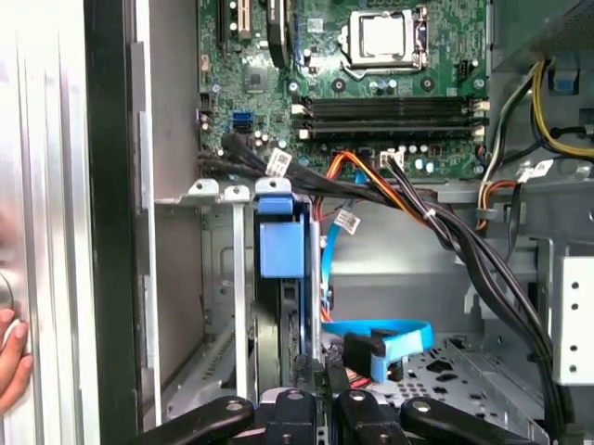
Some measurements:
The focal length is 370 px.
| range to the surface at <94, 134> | 0.16 m |
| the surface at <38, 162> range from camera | 0.35 m |
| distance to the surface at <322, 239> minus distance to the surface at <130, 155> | 0.09 m |
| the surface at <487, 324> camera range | 0.32 m |
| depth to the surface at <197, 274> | 0.32 m |
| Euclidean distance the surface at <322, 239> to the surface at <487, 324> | 0.18 m |
